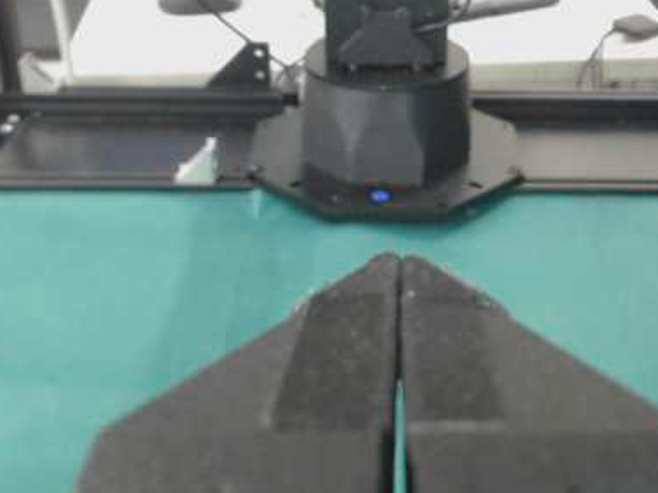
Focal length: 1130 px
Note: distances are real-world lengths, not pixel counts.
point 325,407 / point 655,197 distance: 75 centimetres
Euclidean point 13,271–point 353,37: 27 centimetres
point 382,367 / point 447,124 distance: 68 centimetres
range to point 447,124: 79 centimetres
